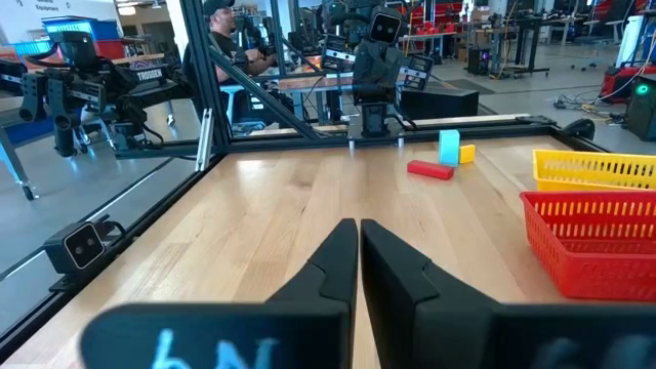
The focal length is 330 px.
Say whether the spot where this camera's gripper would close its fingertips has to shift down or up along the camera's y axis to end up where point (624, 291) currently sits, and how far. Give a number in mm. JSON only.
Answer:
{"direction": "down", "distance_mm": 76}

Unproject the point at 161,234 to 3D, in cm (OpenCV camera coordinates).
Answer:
(-23.4, 7.4, 46.6)

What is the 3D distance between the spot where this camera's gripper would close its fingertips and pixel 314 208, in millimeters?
385

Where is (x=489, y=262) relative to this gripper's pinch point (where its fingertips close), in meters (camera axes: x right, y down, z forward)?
(0.162, 0.067, 0.240)

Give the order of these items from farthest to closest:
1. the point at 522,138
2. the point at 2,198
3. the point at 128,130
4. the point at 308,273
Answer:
the point at 2,198 → the point at 128,130 → the point at 522,138 → the point at 308,273

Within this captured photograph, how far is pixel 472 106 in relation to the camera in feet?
8.069

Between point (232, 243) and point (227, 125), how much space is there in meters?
0.407

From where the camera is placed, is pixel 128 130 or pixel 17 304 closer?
pixel 17 304

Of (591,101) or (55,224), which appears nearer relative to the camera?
(55,224)

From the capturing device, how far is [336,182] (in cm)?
57.0

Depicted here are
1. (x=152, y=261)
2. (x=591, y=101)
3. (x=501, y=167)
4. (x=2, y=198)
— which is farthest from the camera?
(x=591, y=101)

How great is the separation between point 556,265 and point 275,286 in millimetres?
273

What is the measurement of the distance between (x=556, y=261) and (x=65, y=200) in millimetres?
3232

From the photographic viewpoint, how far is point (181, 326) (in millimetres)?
33

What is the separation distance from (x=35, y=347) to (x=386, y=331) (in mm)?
377

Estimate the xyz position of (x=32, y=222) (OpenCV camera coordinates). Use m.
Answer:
(-2.049, 0.285, 2.274)

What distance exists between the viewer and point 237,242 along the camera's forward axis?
0.429 meters

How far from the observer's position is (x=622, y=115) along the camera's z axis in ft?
10.874

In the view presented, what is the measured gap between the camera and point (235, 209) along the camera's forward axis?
0.512 meters

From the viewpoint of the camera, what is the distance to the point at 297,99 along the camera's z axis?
1.969 metres

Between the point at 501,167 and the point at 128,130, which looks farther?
the point at 128,130

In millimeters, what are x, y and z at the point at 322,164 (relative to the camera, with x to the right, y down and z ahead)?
(-8, -34, 650)

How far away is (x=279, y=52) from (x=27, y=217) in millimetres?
2181

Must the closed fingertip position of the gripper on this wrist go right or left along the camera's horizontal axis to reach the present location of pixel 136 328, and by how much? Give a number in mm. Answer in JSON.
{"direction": "left", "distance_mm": 30}

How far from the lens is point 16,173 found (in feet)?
8.584

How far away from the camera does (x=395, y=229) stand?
0.425 meters

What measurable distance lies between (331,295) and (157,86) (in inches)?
34.60
